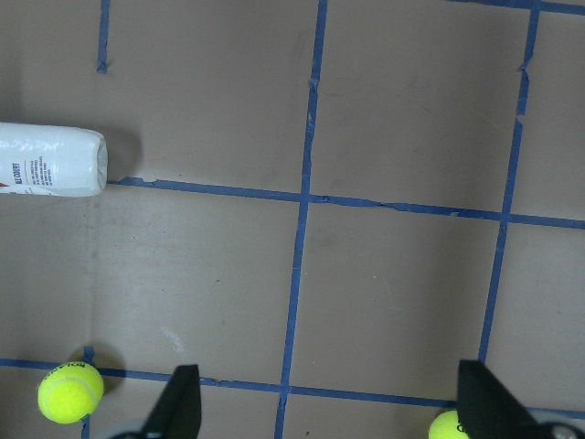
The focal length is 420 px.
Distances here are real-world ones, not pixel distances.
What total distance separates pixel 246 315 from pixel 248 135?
21.3cm

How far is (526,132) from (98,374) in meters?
0.572

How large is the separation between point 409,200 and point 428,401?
0.826 feet

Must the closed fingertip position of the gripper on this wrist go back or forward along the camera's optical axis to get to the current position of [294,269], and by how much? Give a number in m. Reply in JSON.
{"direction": "forward", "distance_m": 0.343}

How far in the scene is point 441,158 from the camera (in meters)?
0.485

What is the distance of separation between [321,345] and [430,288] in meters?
0.149

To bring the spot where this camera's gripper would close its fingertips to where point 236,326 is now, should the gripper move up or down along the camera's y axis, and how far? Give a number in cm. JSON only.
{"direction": "down", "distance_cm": 7.4}

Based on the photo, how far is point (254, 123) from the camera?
481 millimetres

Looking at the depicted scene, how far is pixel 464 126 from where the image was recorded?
480 millimetres

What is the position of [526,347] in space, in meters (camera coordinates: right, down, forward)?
(0.278, 0.159, 0.513)

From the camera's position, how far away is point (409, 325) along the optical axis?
51.0 cm

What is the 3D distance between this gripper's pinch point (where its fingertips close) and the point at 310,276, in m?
0.344

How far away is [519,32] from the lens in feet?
1.532

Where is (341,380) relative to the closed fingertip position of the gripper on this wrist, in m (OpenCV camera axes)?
(0.043, 0.142, 0.360)

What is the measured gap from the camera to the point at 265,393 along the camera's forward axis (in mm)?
522

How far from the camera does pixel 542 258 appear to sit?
0.499m

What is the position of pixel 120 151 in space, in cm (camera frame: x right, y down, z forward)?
(-20.5, -7.5, 48.7)

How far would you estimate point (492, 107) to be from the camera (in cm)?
47.7

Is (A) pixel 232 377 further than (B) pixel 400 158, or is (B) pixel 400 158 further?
(A) pixel 232 377

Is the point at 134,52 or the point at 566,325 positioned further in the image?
the point at 566,325

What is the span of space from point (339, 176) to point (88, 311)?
34.3cm

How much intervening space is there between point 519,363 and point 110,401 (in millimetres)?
508

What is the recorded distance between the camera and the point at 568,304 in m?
0.505

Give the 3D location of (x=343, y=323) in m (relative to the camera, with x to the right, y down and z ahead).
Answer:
(0.055, 0.129, 0.510)
